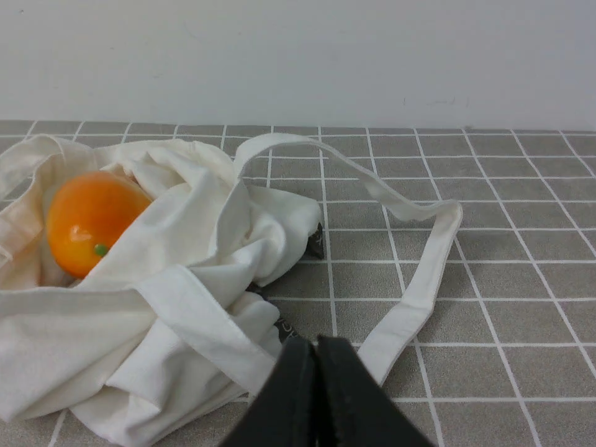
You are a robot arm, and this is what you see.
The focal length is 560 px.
Q1. What's the range from the camera to the crumpled white bag at x=75, y=347? (Unit: inches)
A1. About 10.5 inches.

Q2. What's the range from the camera to the point at x=351, y=400? (Unit: inches)
A2. About 3.1 inches.

Q3. What's the range from the camera to the point at x=175, y=414? (Unit: inches)
A3. About 10.5 inches.

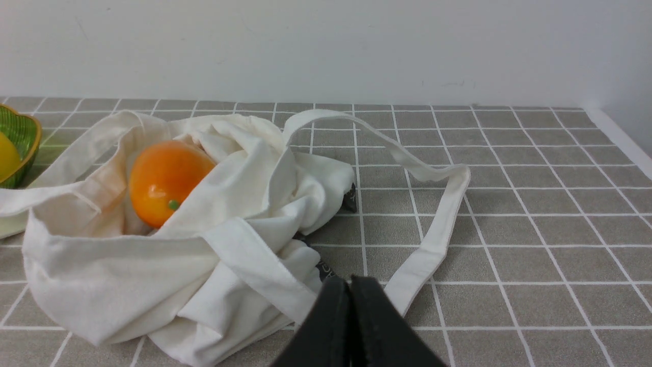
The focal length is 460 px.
Q4. What's the range from the camera to the bag at x=153, y=285? (Unit: inches)
A4. About 10.6 inches.

Q5. What's the range from the camera to the point at x=296, y=145? (Unit: inches)
A5. About 19.9 inches.

Q6. What's the range from the camera to the point at x=328, y=139? (Unit: inches)
A6. About 20.5 inches.

